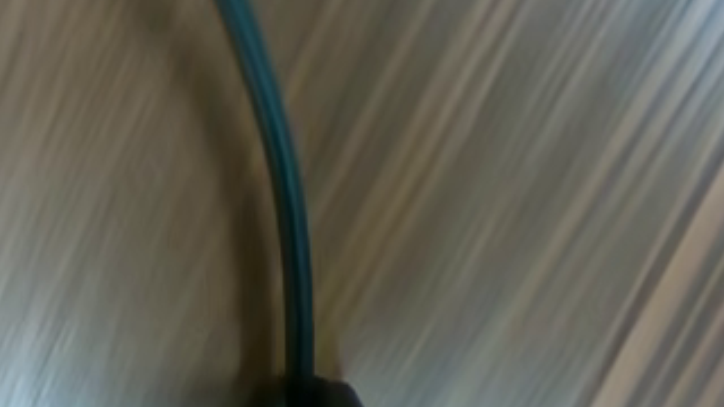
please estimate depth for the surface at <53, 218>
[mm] 91 millimeters.
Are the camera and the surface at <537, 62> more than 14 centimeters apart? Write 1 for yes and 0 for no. 0
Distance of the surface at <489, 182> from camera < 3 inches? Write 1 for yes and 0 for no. 0
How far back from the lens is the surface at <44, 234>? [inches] 3.6 inches.
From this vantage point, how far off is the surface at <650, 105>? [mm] 95 millimeters.
